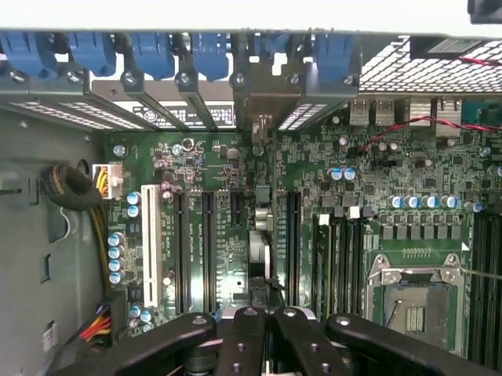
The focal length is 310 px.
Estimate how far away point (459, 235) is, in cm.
22.7
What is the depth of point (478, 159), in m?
0.23
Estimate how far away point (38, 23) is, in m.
0.07
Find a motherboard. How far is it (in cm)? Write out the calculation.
Position in the image: (366, 215)
Endpoints: (108, 208), (486, 231)
Size in pixels = √((486 - 108)² + (231 - 208)²) = 379 px
True size ≈ 28.2 cm
Depth = focal length × true size / size in pixels = 310 × 28.2 / 379 = 23.1 cm
